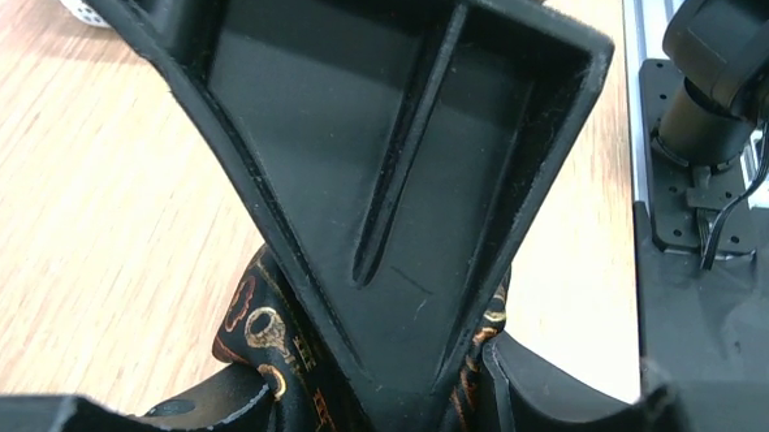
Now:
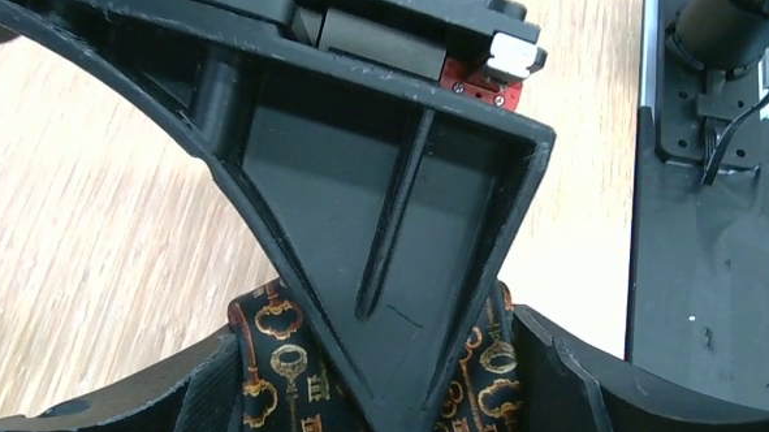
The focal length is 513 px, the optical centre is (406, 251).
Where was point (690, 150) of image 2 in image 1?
[685, 238]
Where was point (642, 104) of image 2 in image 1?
[636, 199]
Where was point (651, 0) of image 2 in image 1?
[635, 110]
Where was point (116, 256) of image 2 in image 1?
[149, 353]
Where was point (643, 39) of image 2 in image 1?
[631, 143]
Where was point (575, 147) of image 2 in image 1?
[577, 238]
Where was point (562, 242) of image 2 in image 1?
[571, 329]
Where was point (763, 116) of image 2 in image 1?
[752, 205]
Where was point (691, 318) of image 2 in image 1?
hidden
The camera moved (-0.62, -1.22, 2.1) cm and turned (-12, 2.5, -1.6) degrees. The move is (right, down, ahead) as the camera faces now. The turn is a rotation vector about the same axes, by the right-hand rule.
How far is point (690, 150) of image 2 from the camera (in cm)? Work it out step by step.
Match in image 1: (685, 238)
Lens distortion: small
Corrected for the turn = (685, 238) rotated by (12, -2.5, 1.6) degrees = (665, 137)
Shift in x = 665 - 690 = -25 px
Pixels from centre = 665 - 406 = 259 px
Depth = (focal length * move right - pixels from centre * move ahead) / shift = (513 * (-0.62) - 259 * 2.1) / (-25) = (-318.06 - 543.9) / (-25) = -861.96 / (-25) = 34.5 cm
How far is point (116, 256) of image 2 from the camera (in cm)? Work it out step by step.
Match in image 1: (149, 353)
Lens distortion: small
Corrected for the turn = (149, 353) rotated by (12, -2.5, 1.6) degrees = (124, 238)
Shift in y = 238 - 256 = -18 px
Pixels from centre = 238 - 251 = -13 px
Depth = (focal length * move down - pixels from centre * move ahead) / shift = (513 * (-1.22) - (-13) * 2.1) / (-18) = (-625.86 - (-27.3)) / (-18) = -598.56 / (-18) = 33.3 cm
